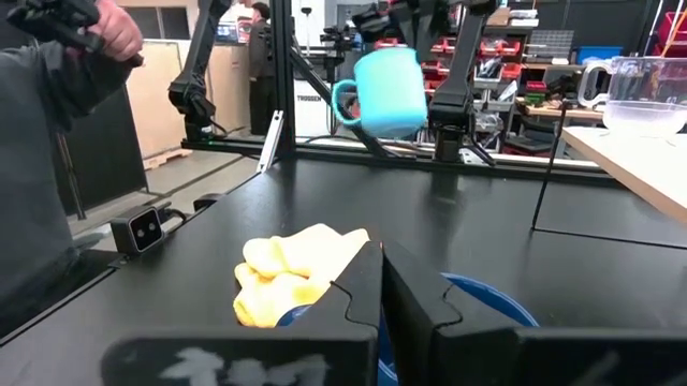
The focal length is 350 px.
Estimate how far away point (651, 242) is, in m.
0.472
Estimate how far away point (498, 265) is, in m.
0.418
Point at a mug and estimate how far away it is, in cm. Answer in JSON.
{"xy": [390, 82], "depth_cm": 41.8}
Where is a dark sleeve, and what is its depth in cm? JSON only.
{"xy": [256, 43], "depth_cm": 328.3}
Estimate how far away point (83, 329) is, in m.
0.312
